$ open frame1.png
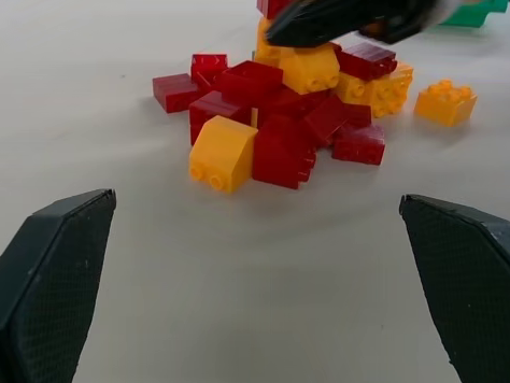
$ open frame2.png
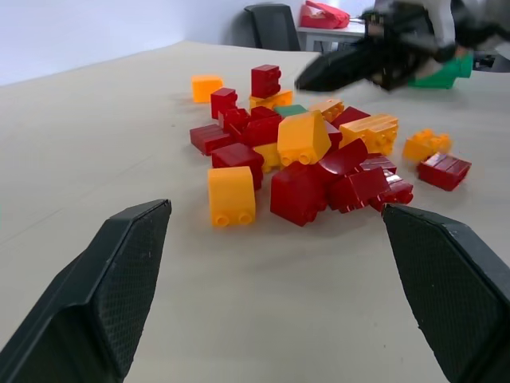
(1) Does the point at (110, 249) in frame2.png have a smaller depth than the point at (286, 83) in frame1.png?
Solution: yes
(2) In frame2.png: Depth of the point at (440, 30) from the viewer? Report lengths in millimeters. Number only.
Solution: 221
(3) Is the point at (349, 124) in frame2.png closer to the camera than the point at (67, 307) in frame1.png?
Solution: no
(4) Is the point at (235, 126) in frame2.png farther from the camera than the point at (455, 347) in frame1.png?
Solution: yes
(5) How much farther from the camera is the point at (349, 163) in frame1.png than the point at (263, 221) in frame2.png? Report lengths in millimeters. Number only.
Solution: 42
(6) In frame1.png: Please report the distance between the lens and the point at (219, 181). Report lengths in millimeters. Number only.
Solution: 245
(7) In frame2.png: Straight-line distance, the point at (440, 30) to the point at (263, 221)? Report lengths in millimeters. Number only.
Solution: 188
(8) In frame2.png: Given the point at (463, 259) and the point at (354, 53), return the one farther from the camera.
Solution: point at (354, 53)
